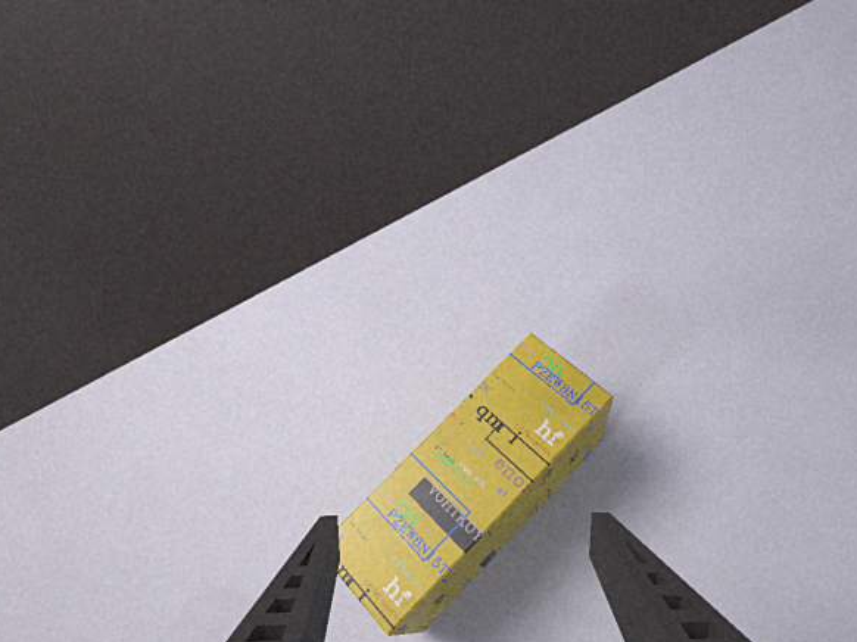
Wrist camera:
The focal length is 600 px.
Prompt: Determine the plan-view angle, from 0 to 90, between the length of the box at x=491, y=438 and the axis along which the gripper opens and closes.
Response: 43 degrees

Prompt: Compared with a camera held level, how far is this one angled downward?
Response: 62 degrees

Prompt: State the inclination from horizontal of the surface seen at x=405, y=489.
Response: 0 degrees

